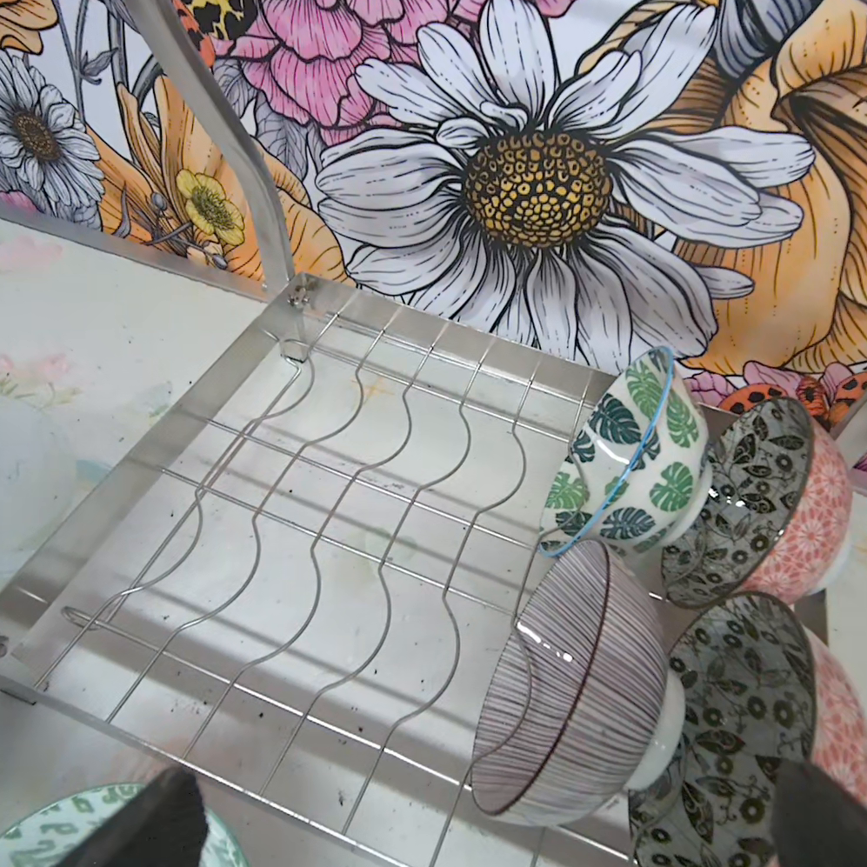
Q: If I flick the striped bowl seen at (x=588, y=718) sideways toward whichever left-or-right border of the image is closest, does it go left or right?
A: right
Q: Which half of the photo, left or right, would you crop off to get rid of the striped bowl seen at (x=588, y=718)?
A: right
